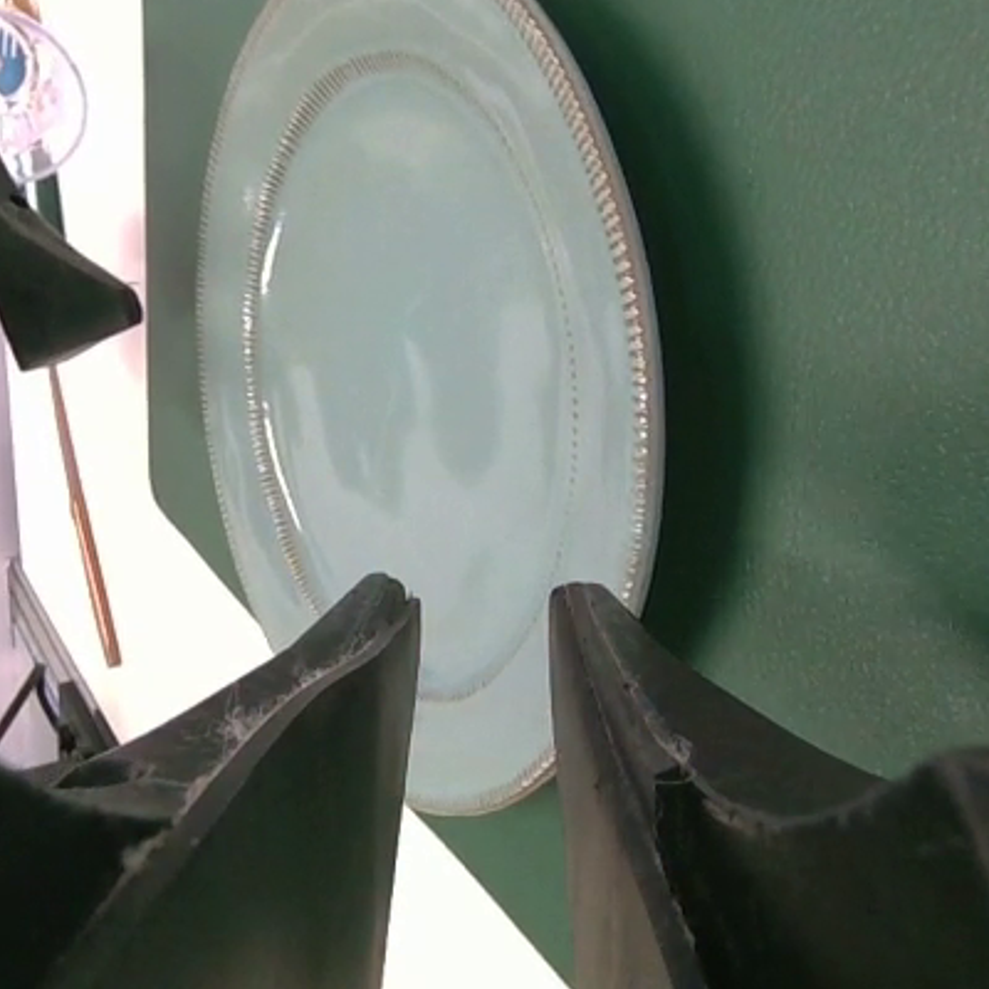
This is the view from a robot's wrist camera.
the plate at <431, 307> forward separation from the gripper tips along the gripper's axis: 10.7 centimeters
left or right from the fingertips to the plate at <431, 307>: Left
